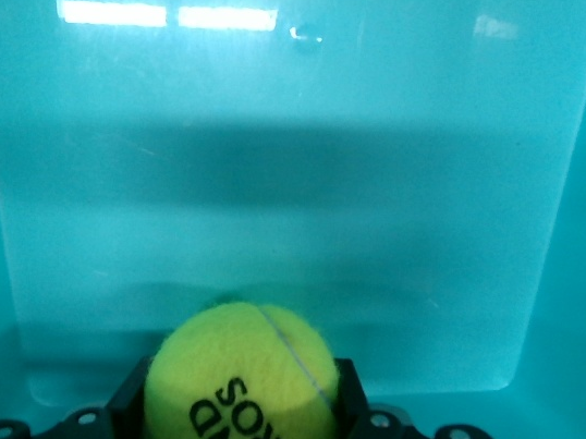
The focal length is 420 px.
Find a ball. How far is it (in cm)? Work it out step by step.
Position in the image: (243, 392)
Opposite edges: (145, 393), (337, 393)
Span in pixels = 337 - 145 = 192 px
Real span: about 5.6 cm
Depth = focal length * real span / span in pixels = 420 * 5.6 / 192 = 12.2 cm
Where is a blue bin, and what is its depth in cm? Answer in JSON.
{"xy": [285, 180], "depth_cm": 16.0}
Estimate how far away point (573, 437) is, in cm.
16.8
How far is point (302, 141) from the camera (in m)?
0.156
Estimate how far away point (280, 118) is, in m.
0.153
